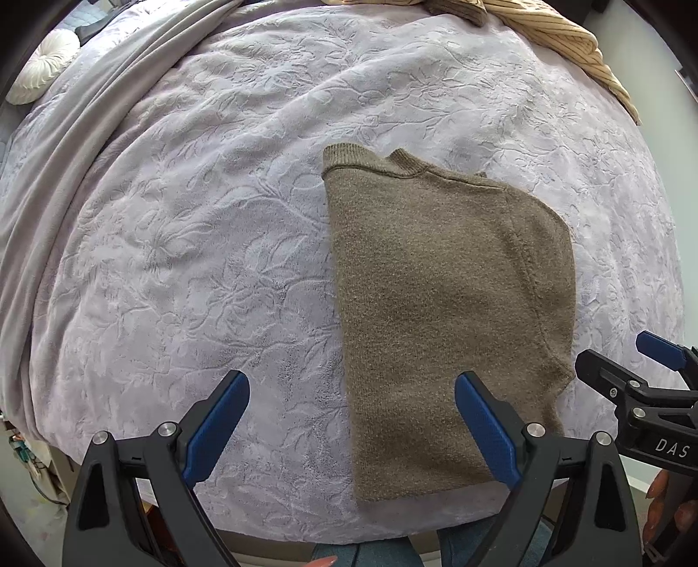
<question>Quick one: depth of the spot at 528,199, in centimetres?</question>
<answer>Approx. 20.9 cm</answer>
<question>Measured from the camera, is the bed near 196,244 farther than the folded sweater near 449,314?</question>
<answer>Yes</answer>
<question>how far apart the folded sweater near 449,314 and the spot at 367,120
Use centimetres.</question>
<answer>Approx. 22.2 cm</answer>
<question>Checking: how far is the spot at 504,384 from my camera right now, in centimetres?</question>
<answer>Approx. 19.0 cm</answer>
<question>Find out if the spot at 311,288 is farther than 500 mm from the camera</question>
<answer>No</answer>
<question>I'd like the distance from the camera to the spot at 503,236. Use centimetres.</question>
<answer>Approx. 20.7 cm</answer>
